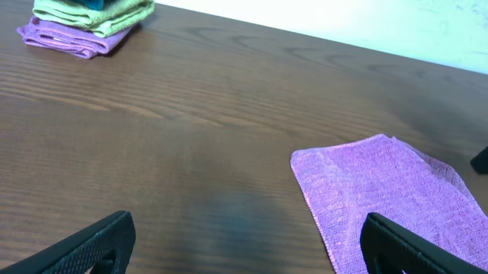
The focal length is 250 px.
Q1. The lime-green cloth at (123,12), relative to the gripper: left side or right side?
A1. I'd say left.

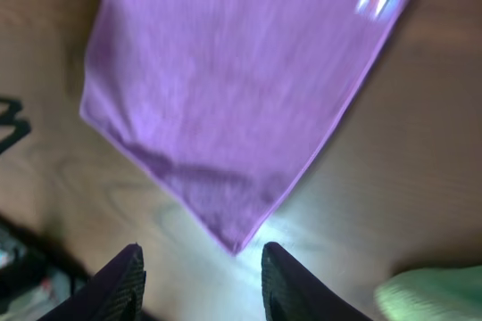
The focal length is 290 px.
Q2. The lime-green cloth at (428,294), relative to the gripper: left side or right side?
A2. I'd say right.

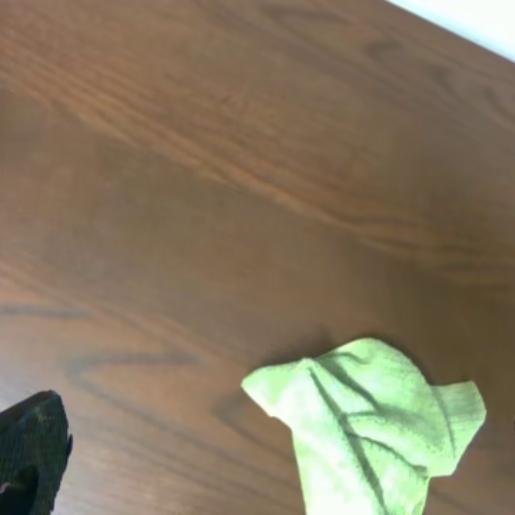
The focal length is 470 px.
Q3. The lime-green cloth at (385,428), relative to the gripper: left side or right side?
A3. I'd say right.

